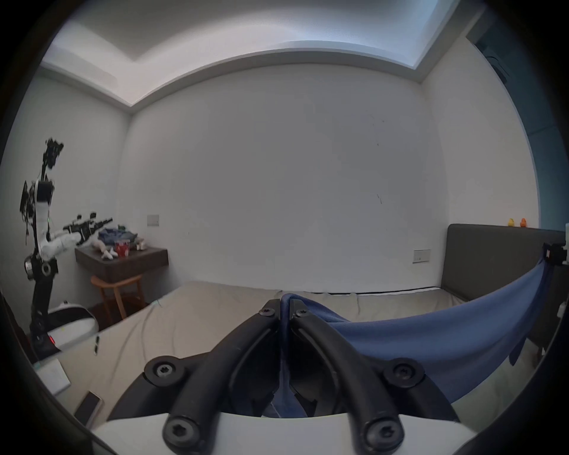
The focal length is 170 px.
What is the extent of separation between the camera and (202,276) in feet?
3.812

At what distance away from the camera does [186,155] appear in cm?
113.2

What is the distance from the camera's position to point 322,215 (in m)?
1.035

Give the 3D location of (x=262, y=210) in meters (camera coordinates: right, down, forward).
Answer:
(-0.142, -0.118, 1.080)

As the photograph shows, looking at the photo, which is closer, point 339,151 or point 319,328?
point 319,328

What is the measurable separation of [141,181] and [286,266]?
155.6cm

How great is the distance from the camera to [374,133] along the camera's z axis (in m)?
0.953

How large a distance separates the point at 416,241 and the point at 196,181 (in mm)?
1655

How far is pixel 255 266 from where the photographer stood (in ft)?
3.624

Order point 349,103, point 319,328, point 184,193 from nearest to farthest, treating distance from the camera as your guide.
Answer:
1. point 319,328
2. point 349,103
3. point 184,193

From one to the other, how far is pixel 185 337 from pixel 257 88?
1676 mm

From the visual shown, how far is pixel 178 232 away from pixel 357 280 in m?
1.370

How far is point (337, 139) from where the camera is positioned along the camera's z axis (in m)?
0.994

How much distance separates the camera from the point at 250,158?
3.527ft

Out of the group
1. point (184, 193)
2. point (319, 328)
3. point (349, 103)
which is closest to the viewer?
point (319, 328)

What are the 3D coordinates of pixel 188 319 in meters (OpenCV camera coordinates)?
(-0.469, 0.444, 0.661)

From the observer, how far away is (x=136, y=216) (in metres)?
1.223

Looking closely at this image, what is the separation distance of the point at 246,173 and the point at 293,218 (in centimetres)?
43.6

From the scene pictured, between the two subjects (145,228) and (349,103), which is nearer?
(349,103)

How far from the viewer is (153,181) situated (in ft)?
3.878

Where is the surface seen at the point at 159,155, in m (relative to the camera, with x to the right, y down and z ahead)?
(-1.139, -0.661, 1.166)

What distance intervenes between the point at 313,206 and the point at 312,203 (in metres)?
0.015

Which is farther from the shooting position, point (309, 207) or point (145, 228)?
point (145, 228)
